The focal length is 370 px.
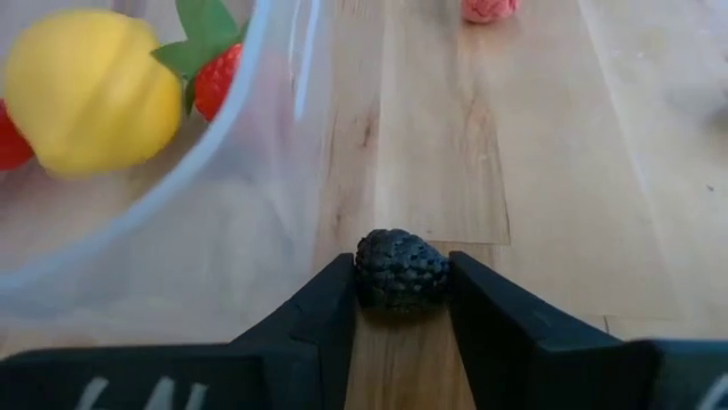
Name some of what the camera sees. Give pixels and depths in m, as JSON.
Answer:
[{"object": "dark bumpy berry", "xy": [400, 271], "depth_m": 0.097}]

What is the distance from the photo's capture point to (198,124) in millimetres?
138

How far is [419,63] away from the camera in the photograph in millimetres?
157

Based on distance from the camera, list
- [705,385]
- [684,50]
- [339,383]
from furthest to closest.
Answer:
1. [684,50]
2. [339,383]
3. [705,385]

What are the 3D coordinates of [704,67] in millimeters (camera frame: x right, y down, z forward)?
(142, -59, 157)

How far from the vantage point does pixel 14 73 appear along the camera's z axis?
0.303 feet

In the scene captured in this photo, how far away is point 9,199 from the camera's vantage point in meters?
0.126

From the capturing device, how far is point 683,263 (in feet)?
0.384

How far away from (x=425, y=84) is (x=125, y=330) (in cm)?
13.5

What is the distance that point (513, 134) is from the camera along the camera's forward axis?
0.140 meters

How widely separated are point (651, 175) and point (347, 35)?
13.3 centimetres

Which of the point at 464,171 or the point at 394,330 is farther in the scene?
the point at 464,171

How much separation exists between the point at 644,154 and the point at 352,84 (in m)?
0.114

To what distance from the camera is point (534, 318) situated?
0.067 metres

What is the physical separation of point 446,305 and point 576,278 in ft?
0.141

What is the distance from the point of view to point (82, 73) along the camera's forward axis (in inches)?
3.62

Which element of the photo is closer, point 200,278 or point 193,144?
point 200,278

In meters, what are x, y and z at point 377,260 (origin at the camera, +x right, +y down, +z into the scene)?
(0.002, 0.014, 0.099)
